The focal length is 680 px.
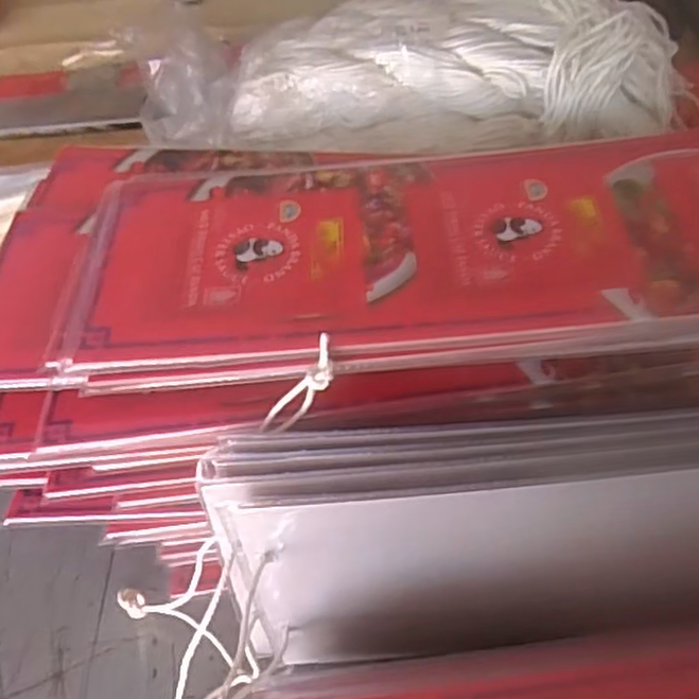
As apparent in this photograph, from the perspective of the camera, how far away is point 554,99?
343 millimetres

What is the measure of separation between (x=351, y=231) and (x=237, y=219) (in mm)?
51

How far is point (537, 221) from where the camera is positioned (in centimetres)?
27.8

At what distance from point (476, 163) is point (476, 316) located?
8.9 cm

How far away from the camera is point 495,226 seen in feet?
0.92

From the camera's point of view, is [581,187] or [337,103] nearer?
[581,187]

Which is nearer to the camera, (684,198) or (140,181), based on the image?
(684,198)

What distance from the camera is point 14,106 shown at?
60.8cm

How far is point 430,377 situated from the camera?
282 millimetres

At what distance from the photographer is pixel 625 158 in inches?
11.71

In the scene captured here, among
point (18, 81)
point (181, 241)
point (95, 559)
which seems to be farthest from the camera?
point (18, 81)

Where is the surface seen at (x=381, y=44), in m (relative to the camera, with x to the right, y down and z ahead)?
(0.017, -0.164, 0.358)

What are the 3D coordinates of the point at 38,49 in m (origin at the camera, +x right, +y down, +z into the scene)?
(-0.309, -0.299, 0.672)

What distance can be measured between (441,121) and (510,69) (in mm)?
49

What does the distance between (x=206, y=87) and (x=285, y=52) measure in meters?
0.12

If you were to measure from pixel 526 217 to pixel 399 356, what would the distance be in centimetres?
8.5

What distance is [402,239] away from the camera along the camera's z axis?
280 mm

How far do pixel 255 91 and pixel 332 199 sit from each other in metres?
0.12

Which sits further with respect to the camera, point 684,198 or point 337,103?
point 337,103

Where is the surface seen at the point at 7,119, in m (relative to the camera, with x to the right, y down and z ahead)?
(-0.303, -0.205, 0.601)

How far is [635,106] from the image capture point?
1.162 feet

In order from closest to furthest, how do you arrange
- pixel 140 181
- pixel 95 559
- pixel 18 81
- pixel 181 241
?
pixel 181 241 < pixel 140 181 < pixel 95 559 < pixel 18 81

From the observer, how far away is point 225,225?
29.1 centimetres
